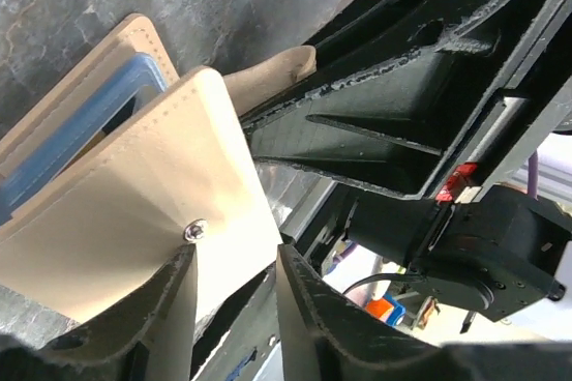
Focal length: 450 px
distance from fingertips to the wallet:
55 mm
